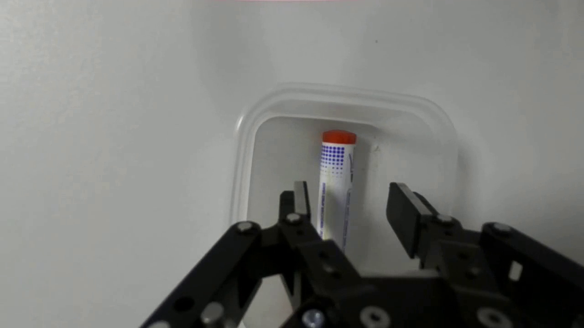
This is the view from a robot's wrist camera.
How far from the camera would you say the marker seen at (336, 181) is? About 7.5 inches
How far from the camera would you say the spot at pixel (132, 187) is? About 7.3 inches
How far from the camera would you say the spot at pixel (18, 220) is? About 6.8 inches
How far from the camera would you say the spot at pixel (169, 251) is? About 7.7 inches
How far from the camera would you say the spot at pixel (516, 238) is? About 4.7 inches
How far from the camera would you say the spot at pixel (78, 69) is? About 6.6 inches
